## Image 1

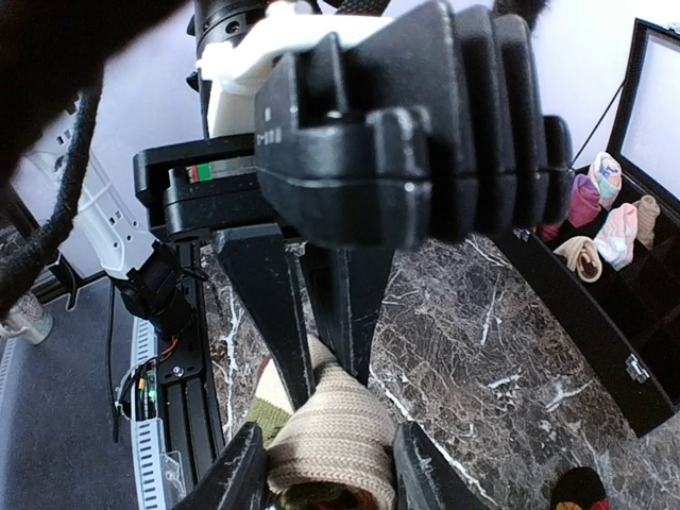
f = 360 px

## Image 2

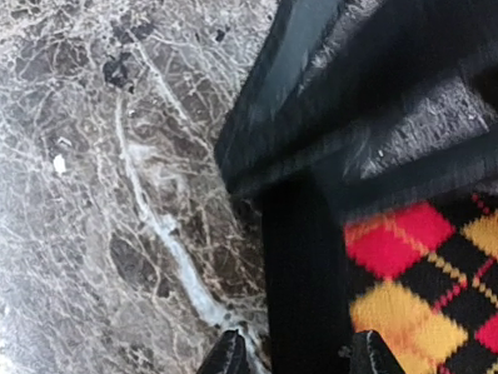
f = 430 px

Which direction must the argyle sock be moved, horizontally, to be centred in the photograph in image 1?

left

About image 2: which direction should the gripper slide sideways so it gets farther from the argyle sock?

left

